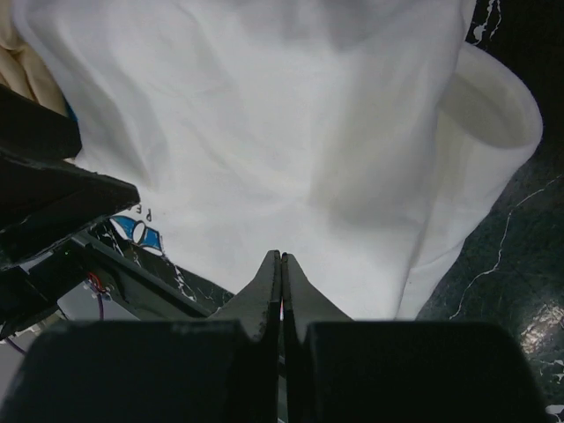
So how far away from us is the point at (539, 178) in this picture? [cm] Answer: That's 14 centimeters.
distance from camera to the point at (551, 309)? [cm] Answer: Close to 17 centimeters.
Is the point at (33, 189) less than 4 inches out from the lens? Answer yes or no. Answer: No
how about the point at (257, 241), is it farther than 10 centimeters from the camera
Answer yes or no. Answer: Yes
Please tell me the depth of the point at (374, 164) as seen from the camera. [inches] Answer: Depth: 5 inches.
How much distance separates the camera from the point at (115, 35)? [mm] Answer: Depth: 158 millimeters.
